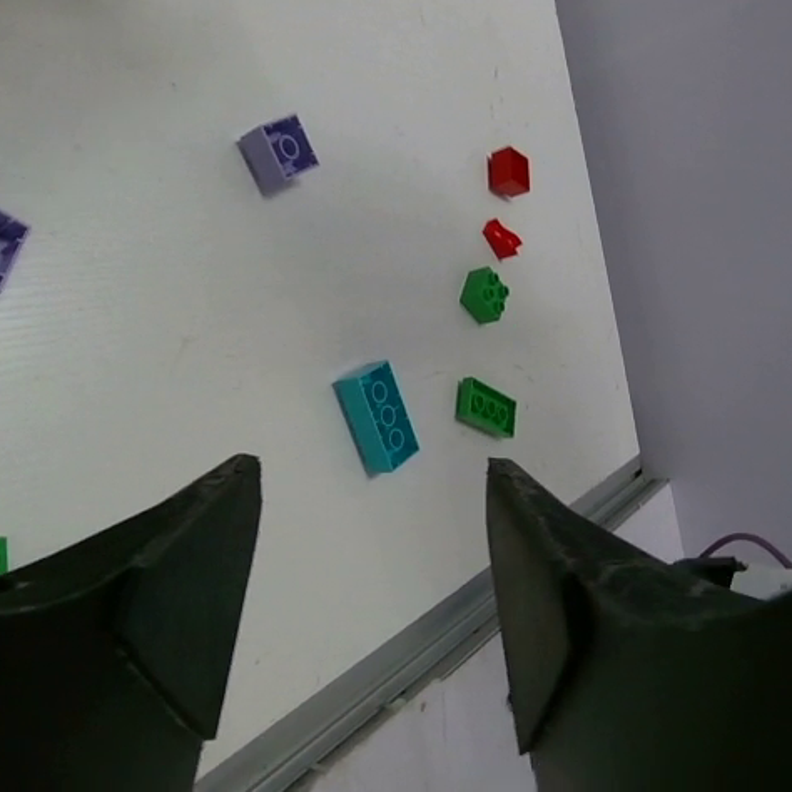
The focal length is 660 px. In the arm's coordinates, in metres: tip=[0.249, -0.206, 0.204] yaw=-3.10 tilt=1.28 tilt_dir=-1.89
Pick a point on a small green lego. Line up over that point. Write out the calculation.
Small green lego: at (485, 294)
Spot straight below the gripper: (30, 502)
Offset right in the image ~ 0.301 m
Offset up in the image ~ 0.175 m
Image right, in the arm's axes = (cos(yaw), sin(yaw)) = (cos(-3.10), sin(-3.10)) = (-0.999, -0.042)
Image up, in the arm's axes = (-sin(yaw), cos(yaw)) = (0.042, -0.999)
Move = offset right * image right + offset up * image up = 0.301 * (-0.999, -0.042) + 0.175 * (0.042, -0.999) = (-0.293, -0.187) m
New position = tip + move = (0.249, -0.206) + (-0.293, -0.187) = (-0.044, -0.393) m
Distance to move = sqrt((-0.293)**2 + (-0.187)**2) = 0.348 m
Lined up already (within 0.02 m)? 0.348 >= 0.02, so no
